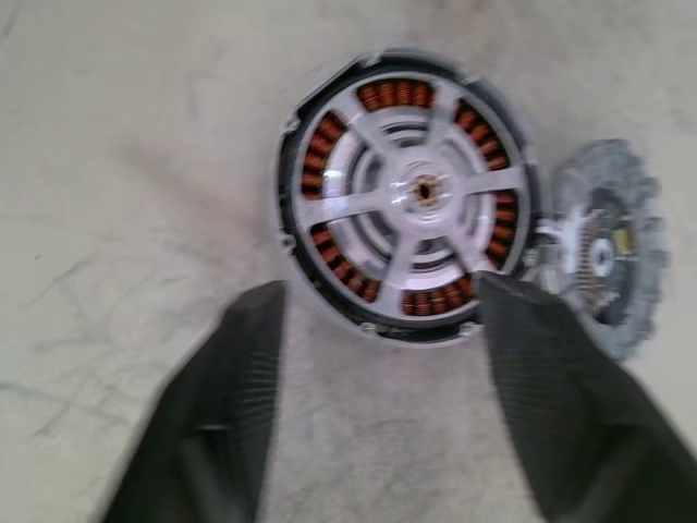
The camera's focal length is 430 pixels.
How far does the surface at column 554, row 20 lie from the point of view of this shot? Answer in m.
0.195
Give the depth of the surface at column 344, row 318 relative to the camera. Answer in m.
0.139
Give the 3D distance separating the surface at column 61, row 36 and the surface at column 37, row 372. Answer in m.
0.108
